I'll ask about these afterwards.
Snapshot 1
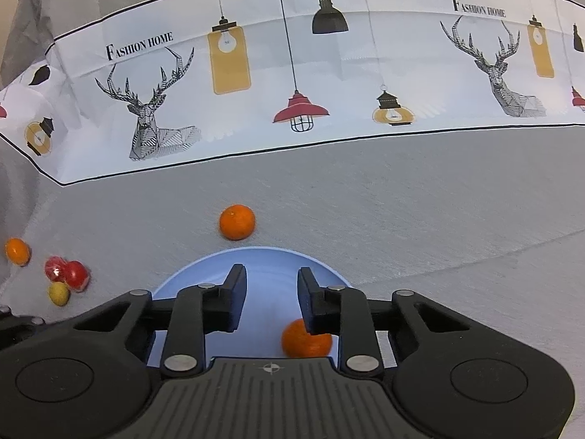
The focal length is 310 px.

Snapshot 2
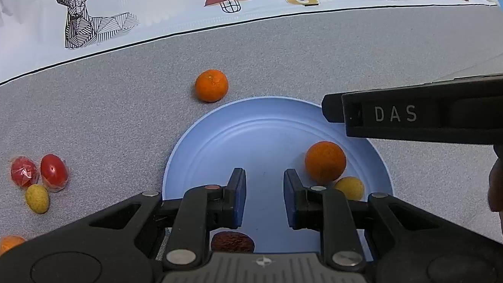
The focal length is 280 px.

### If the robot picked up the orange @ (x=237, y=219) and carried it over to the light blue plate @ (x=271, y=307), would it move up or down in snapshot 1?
Down.

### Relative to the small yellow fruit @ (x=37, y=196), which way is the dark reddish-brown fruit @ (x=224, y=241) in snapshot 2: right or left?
Right.

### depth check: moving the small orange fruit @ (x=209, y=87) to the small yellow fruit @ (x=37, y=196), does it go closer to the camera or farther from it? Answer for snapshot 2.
Closer.

